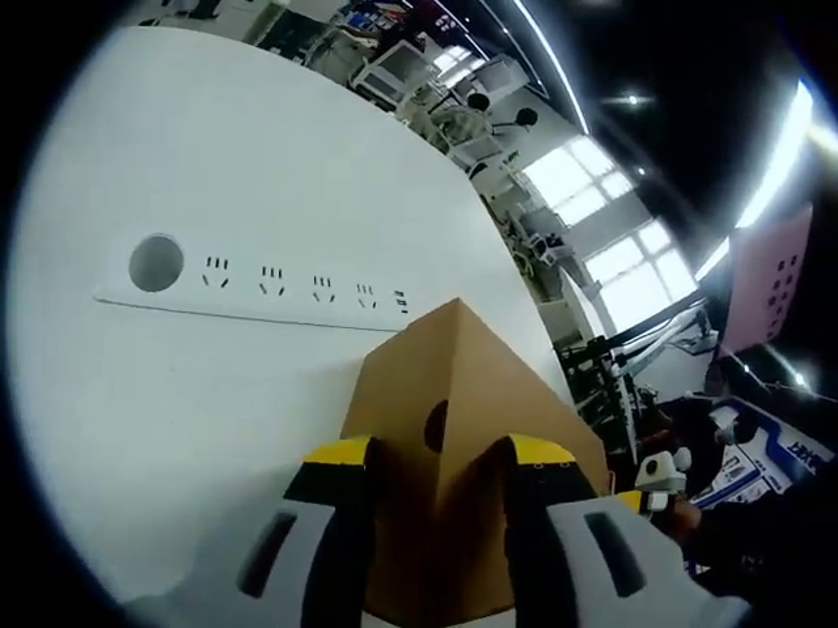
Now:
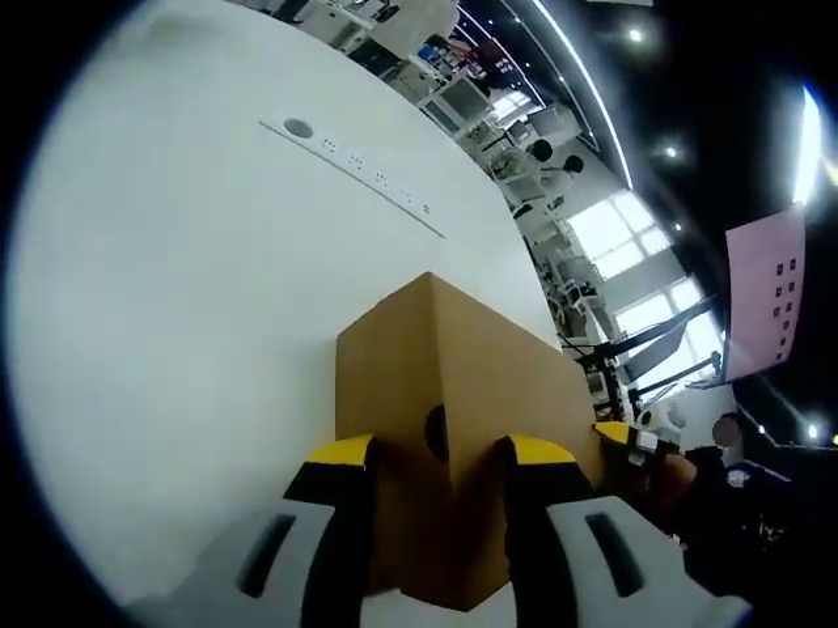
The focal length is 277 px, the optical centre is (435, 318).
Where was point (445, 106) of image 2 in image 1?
[384, 74]
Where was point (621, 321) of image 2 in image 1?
[590, 266]
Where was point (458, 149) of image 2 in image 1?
[412, 136]
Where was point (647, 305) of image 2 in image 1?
[615, 249]
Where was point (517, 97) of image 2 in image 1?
[457, 52]
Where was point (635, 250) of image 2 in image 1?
[597, 195]
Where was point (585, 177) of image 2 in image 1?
[540, 128]
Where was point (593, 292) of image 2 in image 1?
[560, 242]
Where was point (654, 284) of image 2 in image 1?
[620, 228]
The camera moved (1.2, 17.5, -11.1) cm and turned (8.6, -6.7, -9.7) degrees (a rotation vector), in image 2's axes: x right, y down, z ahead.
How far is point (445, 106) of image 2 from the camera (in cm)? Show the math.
Same point in image 1: (384, 74)
Lens distortion: too large to triangulate
Depth by eye ≈ 189.3 cm
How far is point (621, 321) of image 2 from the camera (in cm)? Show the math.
Same point in image 1: (590, 266)
Lens distortion: too large to triangulate
Depth by eye ≈ 400.3 cm
